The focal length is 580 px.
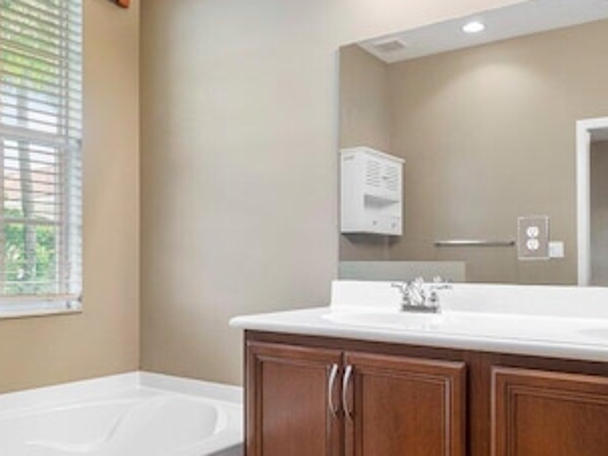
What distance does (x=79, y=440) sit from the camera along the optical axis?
8.76ft

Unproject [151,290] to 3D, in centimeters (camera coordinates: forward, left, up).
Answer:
(308, 77, -33)

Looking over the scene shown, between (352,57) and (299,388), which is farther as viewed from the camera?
(352,57)

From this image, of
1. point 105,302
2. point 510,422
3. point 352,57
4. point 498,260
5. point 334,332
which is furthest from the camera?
point 105,302

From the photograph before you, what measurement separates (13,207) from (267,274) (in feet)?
3.78

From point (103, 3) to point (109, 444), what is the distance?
210 centimetres

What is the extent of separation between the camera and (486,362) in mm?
1338

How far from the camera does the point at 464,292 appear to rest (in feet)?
6.56

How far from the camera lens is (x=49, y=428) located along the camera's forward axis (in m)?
2.60

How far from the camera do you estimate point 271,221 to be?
102 inches

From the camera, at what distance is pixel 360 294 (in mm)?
2251

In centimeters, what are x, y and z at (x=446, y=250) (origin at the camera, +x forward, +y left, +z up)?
(206, -52, -8)

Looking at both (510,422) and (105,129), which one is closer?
(510,422)

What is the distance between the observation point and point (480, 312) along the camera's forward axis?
195cm

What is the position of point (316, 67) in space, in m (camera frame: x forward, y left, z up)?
(2.47, -0.06, 0.66)

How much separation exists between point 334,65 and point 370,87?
0.68 ft

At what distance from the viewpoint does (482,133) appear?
200 cm

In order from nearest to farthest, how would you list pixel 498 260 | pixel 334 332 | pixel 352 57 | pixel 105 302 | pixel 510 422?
pixel 510 422 → pixel 334 332 → pixel 498 260 → pixel 352 57 → pixel 105 302

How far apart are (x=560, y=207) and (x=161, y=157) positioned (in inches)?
78.6

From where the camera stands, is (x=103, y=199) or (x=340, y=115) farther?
(x=103, y=199)

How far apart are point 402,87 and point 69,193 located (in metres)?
1.67

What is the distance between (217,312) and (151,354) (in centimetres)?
54

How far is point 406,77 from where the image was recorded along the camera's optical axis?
2209 mm
